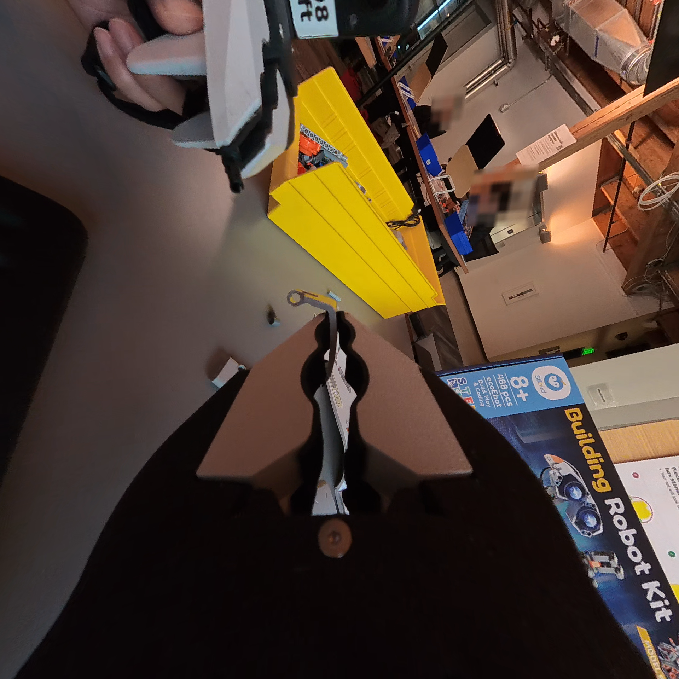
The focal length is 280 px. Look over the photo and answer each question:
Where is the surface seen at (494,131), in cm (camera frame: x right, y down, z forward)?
(105.6, -141.2, 193.6)

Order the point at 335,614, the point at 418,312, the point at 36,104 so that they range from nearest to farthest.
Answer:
the point at 335,614
the point at 36,104
the point at 418,312

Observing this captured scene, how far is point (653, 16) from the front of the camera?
304.9cm

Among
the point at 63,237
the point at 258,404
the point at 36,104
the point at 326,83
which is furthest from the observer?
the point at 326,83

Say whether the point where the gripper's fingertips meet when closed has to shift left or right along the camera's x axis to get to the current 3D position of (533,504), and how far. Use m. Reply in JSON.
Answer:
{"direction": "right", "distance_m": 0.041}

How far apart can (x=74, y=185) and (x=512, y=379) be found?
0.443m

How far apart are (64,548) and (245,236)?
244 mm

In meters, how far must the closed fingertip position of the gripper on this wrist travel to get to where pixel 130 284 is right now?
0.129

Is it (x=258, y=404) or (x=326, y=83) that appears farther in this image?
(x=326, y=83)

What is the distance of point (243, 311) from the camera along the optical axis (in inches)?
9.48

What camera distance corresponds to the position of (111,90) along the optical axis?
0.174 meters

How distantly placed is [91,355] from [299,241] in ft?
0.804

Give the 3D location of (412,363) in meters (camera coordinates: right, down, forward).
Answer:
(0.025, 0.008, 0.098)

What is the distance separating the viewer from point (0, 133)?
0.146 metres

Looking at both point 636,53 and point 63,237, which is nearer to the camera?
point 63,237

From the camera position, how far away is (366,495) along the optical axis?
0.243 m

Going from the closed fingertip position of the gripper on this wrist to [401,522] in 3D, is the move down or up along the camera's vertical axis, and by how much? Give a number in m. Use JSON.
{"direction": "down", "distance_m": 0.047}

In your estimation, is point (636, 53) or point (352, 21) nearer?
point (352, 21)

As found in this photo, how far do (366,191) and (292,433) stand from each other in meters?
0.504

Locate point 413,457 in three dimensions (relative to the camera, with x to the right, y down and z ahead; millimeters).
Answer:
(18, 28, 68)

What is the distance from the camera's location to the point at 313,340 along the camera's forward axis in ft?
0.360

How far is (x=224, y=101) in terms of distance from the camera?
0.104 meters

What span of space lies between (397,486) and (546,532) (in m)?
0.029

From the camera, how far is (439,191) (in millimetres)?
2320

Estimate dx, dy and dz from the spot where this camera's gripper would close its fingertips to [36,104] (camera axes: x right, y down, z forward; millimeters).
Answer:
(-172, -122, 11)

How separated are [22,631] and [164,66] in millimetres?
222

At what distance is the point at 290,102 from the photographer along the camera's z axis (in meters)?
0.185
